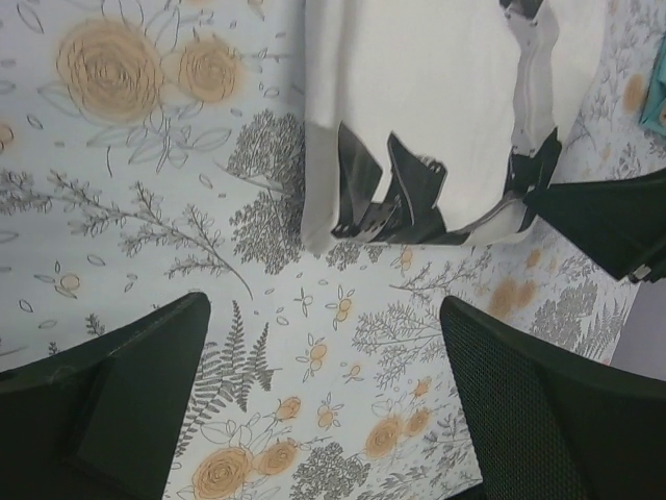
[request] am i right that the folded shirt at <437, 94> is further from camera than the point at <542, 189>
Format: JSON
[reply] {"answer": false}
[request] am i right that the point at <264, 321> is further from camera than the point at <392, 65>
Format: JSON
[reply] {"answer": true}
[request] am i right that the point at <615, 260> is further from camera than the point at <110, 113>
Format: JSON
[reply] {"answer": true}
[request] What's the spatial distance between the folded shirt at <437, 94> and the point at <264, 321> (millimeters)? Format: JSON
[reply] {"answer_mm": 161}
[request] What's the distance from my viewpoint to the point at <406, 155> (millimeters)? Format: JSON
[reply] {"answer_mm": 213}
